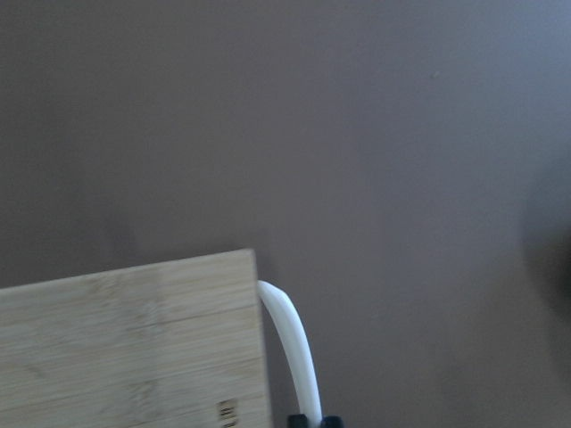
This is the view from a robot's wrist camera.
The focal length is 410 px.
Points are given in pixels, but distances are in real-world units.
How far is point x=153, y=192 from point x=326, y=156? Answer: Approximately 11 cm.
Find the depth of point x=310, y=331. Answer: Estimated at 25 cm.
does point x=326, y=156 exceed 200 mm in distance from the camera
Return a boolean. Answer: True
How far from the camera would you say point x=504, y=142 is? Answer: About 28 cm from the camera.
